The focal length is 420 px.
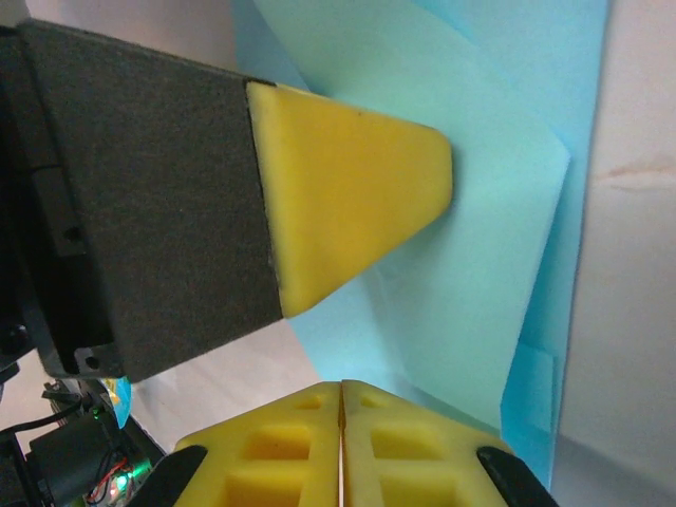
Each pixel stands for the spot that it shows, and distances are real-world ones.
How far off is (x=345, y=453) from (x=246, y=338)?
11.0 centimetres

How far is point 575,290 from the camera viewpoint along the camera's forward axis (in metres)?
0.075

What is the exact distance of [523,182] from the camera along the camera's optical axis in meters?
0.076

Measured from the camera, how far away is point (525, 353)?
0.278 feet

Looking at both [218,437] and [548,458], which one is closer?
[218,437]

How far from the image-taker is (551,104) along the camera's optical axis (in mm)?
69

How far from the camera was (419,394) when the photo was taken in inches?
4.28

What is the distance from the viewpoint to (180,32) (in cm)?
14.1

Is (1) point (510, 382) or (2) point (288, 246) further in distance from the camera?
(1) point (510, 382)

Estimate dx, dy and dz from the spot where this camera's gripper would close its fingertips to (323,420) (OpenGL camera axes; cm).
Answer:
(-0.3, 0.4, 2.2)

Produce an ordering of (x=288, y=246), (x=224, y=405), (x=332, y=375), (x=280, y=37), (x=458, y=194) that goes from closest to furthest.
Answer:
(x=288, y=246)
(x=458, y=194)
(x=280, y=37)
(x=332, y=375)
(x=224, y=405)

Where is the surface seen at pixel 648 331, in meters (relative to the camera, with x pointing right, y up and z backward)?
(0.052, -0.013, -0.068)

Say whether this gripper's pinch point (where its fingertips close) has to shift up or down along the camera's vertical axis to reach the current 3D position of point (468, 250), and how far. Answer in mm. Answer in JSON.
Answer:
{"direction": "up", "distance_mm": 34}

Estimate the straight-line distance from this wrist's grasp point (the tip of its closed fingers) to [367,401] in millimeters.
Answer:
14

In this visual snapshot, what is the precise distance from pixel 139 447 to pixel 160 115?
362mm

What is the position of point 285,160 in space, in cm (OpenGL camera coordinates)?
(-0.7, 1.3, -5.7)

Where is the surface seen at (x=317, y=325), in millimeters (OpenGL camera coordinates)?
(-6, -23, -132)

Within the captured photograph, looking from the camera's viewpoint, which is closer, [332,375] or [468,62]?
[468,62]

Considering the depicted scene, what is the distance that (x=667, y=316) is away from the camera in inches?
2.60

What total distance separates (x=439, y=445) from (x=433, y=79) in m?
0.068

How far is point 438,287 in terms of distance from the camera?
9.5cm

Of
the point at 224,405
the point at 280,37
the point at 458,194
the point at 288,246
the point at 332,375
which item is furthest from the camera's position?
the point at 224,405

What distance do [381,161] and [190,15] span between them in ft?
0.348

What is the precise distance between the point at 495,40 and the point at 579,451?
0.081m

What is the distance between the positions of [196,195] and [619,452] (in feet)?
0.287

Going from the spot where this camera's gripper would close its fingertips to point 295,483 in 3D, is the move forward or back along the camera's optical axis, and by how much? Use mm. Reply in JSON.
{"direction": "back", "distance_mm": 36}

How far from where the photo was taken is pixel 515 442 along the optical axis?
0.302 ft
